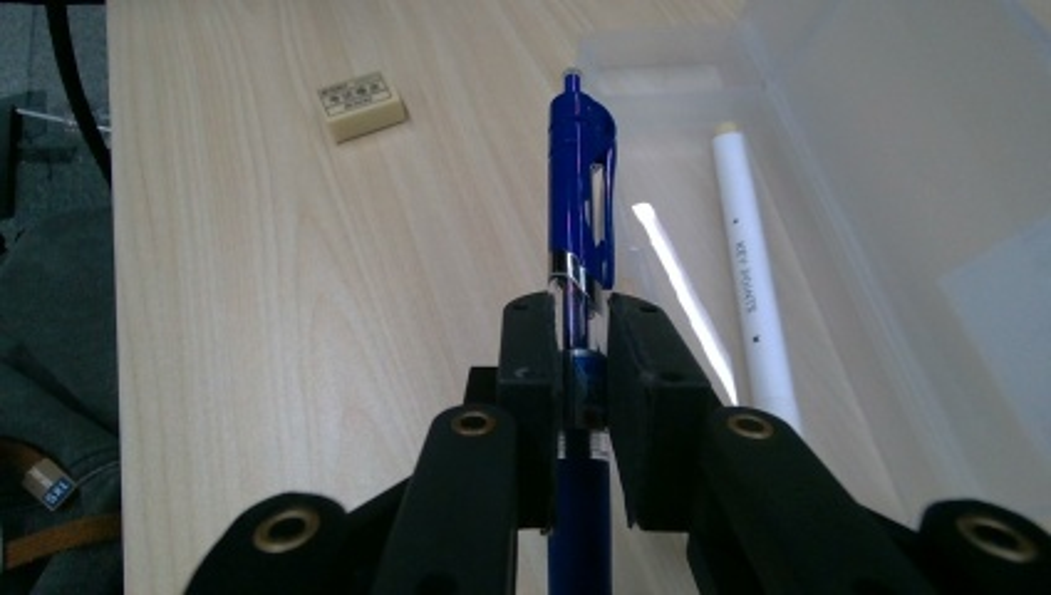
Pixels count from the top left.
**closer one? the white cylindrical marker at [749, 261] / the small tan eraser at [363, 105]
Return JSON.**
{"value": "white cylindrical marker"}

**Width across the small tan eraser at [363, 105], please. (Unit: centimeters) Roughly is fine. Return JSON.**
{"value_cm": 3}

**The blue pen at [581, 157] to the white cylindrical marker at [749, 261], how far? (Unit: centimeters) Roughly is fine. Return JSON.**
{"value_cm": 11}

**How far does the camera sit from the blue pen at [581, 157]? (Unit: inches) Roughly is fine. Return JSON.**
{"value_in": 4}

